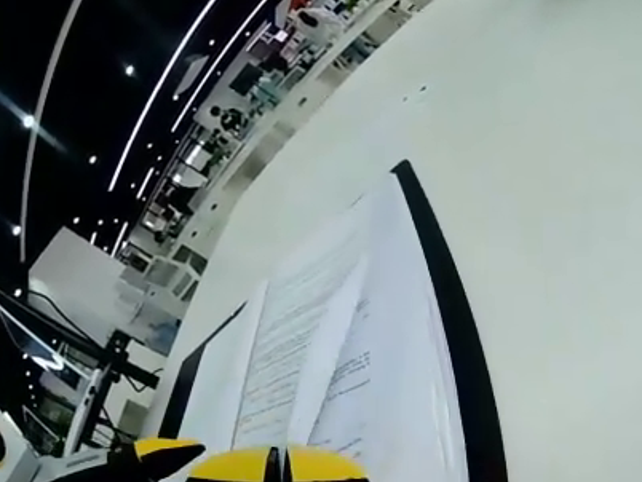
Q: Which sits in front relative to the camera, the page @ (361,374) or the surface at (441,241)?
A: page @ (361,374)
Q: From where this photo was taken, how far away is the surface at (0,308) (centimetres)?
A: 39.3
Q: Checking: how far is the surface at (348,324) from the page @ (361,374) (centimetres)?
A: 4.5
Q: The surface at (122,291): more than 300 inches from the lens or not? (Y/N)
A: N
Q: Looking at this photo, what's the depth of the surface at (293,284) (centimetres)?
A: 32.5
